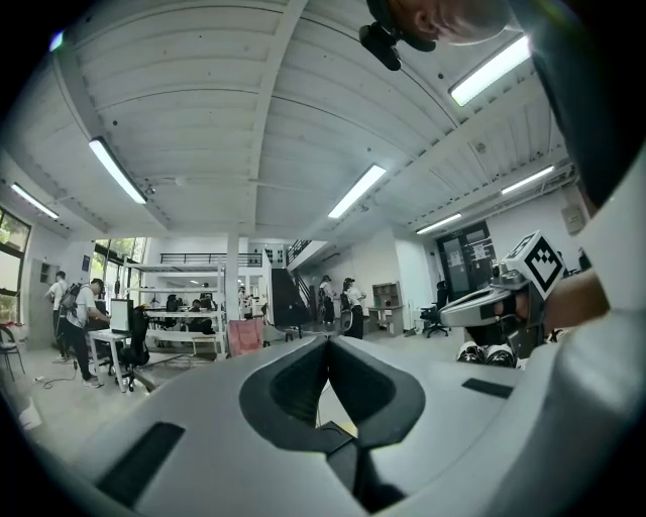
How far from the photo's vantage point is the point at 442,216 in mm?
3249

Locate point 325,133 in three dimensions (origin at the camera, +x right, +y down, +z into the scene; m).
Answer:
(-0.006, -1.412, 1.405)

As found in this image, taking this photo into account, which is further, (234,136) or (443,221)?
(443,221)

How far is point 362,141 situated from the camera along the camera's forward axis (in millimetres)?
1531

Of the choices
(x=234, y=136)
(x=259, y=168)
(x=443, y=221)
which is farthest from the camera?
(x=443, y=221)

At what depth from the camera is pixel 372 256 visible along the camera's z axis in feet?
14.275

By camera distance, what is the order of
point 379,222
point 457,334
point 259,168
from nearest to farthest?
point 259,168, point 457,334, point 379,222

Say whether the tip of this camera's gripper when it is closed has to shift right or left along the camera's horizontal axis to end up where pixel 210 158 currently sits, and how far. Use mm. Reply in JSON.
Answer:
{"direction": "left", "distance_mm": 1430}

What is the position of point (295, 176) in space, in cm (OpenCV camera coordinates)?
(-44.6, -123.2, 202.4)

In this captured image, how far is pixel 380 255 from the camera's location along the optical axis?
13.525 feet

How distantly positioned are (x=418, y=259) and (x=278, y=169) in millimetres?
4171

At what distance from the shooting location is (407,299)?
11.336 ft

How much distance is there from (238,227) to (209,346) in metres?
2.437

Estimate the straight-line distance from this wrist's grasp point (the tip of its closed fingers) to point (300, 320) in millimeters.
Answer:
3077

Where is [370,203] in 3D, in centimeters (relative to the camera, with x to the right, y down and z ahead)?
(85.6, -110.2, 275.2)

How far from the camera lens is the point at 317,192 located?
2324 mm

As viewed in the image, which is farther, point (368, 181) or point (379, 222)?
point (379, 222)

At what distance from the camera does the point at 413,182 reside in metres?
2.285

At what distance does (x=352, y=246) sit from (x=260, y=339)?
383.9cm

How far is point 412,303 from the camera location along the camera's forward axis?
3.518m

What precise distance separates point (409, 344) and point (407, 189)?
9.862 feet

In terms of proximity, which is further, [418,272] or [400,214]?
[418,272]

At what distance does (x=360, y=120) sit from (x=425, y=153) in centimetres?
105.4

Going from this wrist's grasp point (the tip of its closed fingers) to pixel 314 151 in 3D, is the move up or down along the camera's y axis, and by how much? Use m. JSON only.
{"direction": "up", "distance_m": 1.397}

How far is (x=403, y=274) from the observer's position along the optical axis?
3.590m

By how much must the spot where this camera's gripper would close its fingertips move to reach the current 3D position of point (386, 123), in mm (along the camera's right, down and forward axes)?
(650, -1564, 1167)

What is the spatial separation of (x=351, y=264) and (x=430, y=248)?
274.0cm
